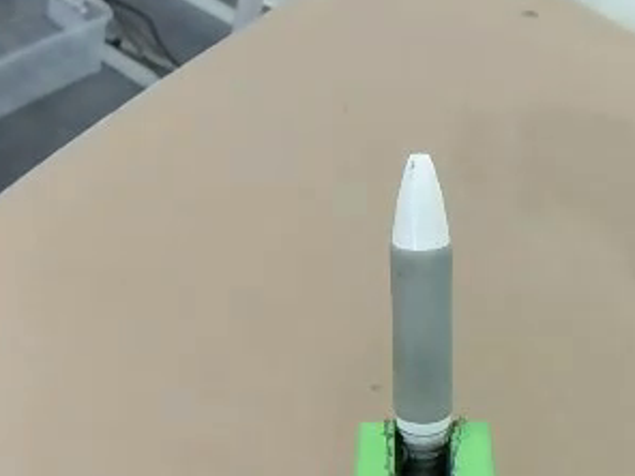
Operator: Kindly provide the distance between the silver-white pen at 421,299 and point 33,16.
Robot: 1.950 m
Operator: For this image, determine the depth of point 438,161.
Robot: 0.450 m
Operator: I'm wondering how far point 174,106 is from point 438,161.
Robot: 0.157 m
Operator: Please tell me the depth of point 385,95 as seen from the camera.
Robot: 0.482 m
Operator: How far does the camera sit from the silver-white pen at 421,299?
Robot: 0.127 m
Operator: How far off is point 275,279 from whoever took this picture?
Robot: 0.370 m
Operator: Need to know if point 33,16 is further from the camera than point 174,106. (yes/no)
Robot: Yes
